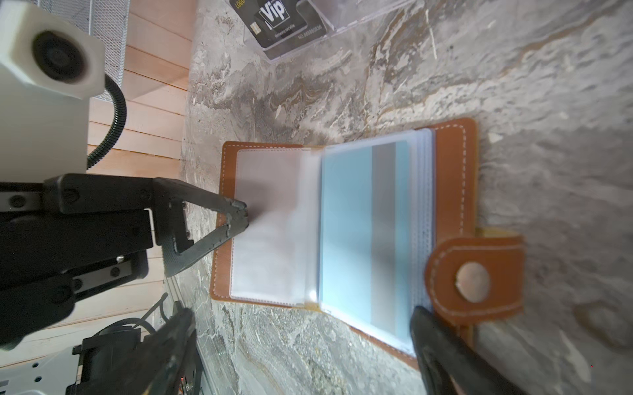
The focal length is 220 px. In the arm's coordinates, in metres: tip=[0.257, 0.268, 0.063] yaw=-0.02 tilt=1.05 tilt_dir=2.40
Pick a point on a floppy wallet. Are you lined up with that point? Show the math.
Floppy wallet: pixel (361, 243)
Spot straight below the gripper: (358, 300)
Offset right in the image ≈ 0.003 m
Offset up in the image ≈ 0.029 m
Image right, in the arm's axes = (cos(yaw), sin(yaw)) = (cos(-0.02), sin(-0.02)) = (1.000, -0.020)
Image up, in the arm's axes = (-sin(yaw), cos(yaw)) = (0.020, 1.000)
Move = offset right × image right + offset up × image up = 0.003 × (1.000, -0.020) + 0.029 × (0.020, 1.000) = (0.004, 0.029) m
Goal = tip + move = (0.257, 0.268) + (0.004, 0.029) = (0.261, 0.297) m
Length of the move = √(0.004² + 0.029²) = 0.029 m
Lined up (within 0.02 m)? 0.029 ≥ 0.02, so no
